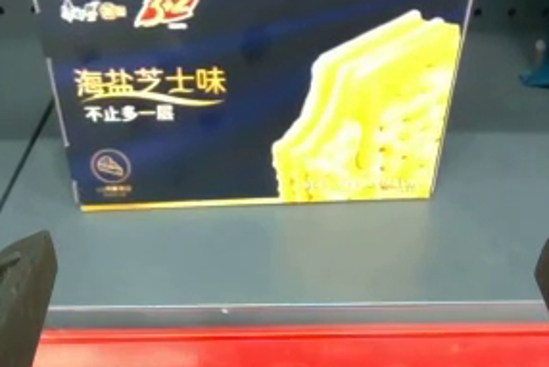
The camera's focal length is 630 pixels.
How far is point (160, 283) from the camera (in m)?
0.269
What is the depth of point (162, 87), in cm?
28.3
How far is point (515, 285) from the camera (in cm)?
26.6
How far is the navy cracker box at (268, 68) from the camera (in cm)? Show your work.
True size ≈ 18.4 cm
Endpoints: (52, 76), (457, 62)
Apparent size = √((457 − 52)² + (76 − 62)²) = 405 px
Distance = focal length × true size ÷ apparent size = 630 × 18.4 ÷ 405 = 28.6 cm
